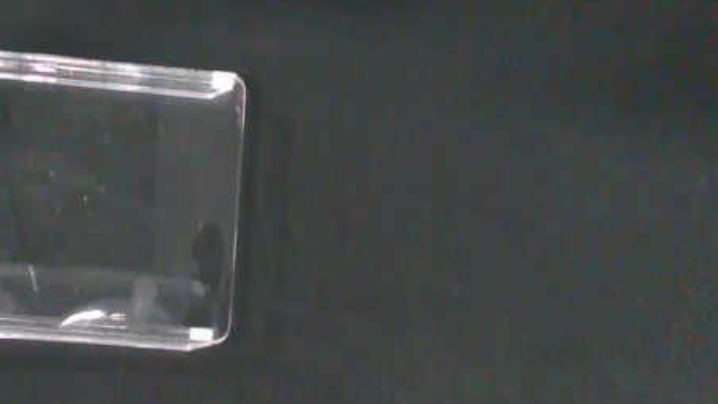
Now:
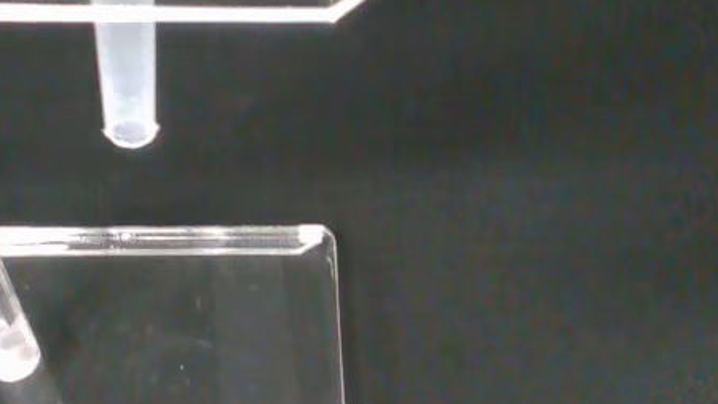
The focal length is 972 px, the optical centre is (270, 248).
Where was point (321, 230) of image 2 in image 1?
[233, 78]
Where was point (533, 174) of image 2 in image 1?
[444, 43]
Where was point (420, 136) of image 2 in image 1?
out of view
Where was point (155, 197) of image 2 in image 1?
[73, 26]
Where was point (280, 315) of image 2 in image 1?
[184, 158]
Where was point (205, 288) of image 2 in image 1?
[114, 124]
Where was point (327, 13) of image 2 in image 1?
out of view
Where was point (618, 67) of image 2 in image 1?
out of view
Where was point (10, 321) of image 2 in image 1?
out of view
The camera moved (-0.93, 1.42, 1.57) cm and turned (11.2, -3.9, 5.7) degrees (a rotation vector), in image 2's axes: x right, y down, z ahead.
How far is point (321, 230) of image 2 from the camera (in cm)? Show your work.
Match in image 1: (233, 78)
Lens distortion: small
With the camera's turn undone = (233, 78) rotated by (-11.2, 3.9, -5.7) degrees = (292, 271)
Shift in y = 271 − 230 = 41 px
Pixels from centre = 271 − 248 = 23 px
Depth = (focal length × move down − pixels from centre × move ahead) ÷ shift = (972 × 1.42 − 23 × 1.57) ÷ 41 = (1380.24 − 36.11) ÷ 41 = 1344.13 ÷ 41 = 32.8 cm
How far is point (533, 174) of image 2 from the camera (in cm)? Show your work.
Match in image 1: (444, 43)
Lens distortion: small
With the camera's turn undone = (444, 43) rotated by (-11.2, 3.9, -5.7) degrees = (497, 215)
Shift in y = 215 − 174 = 41 px
Pixels from centre = 215 − 248 = -33 px
Depth = (focal length × move down − pixels from centre × move ahead) ÷ shift = (972 × 1.42 − (-33) × 1.57) ÷ 41 = (1380.24 − (-51.81)) ÷ 41 = 1432.05 ÷ 41 = 34.9 cm
